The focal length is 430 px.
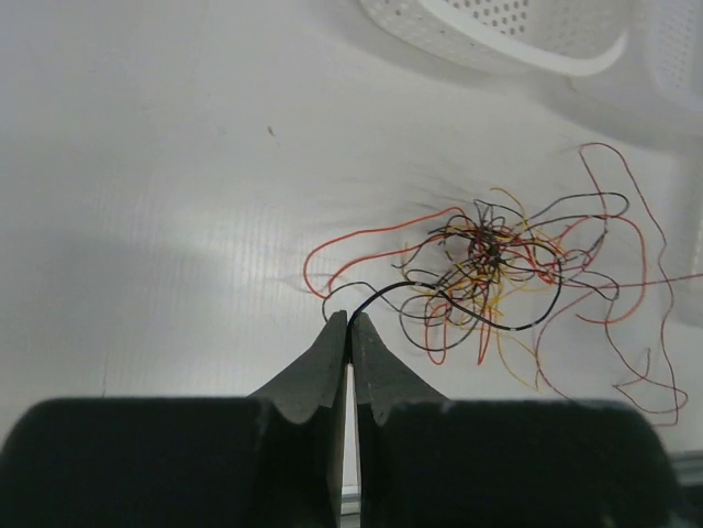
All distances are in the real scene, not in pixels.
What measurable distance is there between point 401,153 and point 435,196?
48 millimetres

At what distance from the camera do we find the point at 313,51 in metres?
0.32

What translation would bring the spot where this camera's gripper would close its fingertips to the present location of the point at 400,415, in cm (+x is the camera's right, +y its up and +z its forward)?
(0.5, 0.6, -11.6)

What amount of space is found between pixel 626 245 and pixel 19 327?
1.839 ft

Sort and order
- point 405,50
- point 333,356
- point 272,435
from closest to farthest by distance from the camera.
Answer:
point 272,435 < point 333,356 < point 405,50

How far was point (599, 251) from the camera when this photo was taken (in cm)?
46.3

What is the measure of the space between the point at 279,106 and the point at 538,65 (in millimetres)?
186

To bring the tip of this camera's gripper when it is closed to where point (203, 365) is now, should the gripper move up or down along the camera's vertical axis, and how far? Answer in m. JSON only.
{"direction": "down", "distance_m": 0.050}

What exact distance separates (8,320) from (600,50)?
17.78 inches

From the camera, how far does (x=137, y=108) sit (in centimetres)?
27.5

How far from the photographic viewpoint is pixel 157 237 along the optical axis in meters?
0.28

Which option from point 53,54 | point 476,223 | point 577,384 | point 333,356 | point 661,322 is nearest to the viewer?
point 333,356

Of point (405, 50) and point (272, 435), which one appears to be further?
point (405, 50)

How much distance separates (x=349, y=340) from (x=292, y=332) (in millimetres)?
220

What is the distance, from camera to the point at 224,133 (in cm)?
29.7

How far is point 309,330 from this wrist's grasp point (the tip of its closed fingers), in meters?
0.19

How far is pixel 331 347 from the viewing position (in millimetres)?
107

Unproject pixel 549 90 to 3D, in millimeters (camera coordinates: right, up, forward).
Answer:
(190, 175, 416)

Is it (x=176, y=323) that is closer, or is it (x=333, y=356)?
(x=333, y=356)

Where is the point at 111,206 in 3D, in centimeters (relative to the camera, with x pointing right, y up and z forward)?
(-15.5, 4.1, 27.3)

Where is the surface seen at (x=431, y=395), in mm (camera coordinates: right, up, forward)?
(14, -23, 79)

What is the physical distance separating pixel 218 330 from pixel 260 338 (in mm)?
32

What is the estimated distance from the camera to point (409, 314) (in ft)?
1.21

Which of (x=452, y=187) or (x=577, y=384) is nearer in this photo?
(x=452, y=187)

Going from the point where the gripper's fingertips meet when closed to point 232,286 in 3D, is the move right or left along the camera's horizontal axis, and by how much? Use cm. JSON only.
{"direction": "left", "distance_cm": 8.5}

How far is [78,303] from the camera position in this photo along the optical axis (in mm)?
270

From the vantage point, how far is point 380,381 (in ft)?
0.28
